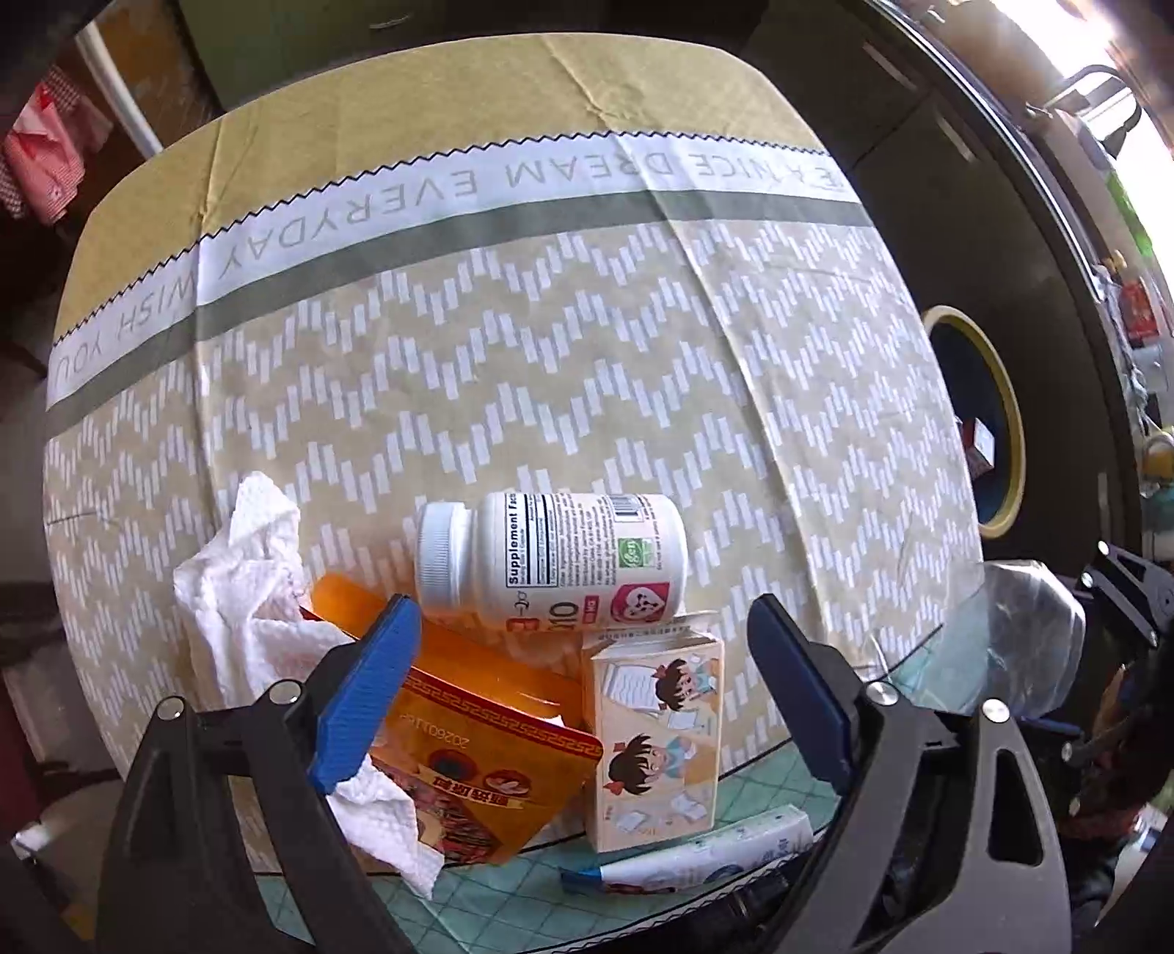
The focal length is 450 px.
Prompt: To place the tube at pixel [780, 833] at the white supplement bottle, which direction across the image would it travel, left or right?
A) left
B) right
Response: A)

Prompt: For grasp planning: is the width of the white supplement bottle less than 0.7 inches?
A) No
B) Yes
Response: A)

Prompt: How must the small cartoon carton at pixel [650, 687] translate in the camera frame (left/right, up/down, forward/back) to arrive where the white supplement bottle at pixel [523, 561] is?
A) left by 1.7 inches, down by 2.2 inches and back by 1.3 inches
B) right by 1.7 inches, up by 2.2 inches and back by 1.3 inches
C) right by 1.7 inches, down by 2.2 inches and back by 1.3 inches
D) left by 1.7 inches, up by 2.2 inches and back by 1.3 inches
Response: D)

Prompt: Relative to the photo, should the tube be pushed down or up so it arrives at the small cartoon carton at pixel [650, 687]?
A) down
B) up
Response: B)

